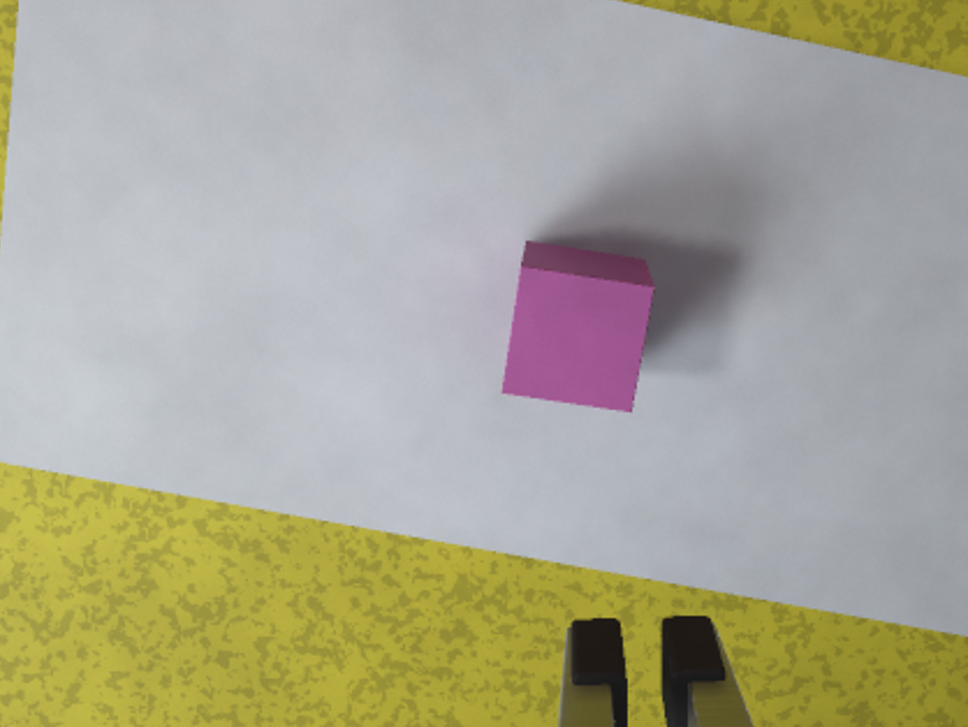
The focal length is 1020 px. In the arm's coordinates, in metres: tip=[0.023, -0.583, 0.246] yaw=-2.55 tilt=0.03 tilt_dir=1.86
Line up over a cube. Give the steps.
Cube: pixel (577, 327)
Where the gripper would land: (598, 303)
Offset right in the picture: about -0.007 m
Offset up in the picture: about -0.009 m
Picture right, in the arm's axes = (cos(yaw), sin(yaw)) = (cos(-2.55), sin(-2.55)) = (-0.830, -0.558)
Picture up, in the arm's axes = (-sin(yaw), cos(yaw)) = (0.558, -0.830)
Move = offset right * picture right + offset up * picture up = -0.007 * (-0.830, -0.558) + (-0.009) * (0.558, -0.830) = (0.001, 0.011) m
Target = tip + move = (0.023, -0.583) + (0.001, 0.011) = (0.024, -0.572) m
Length of the move = sqrt(0.001^2 + 0.011^2) = 0.011 m
Lined up to begin with (within 0.02 m)? 0.011 < 0.02, so yes
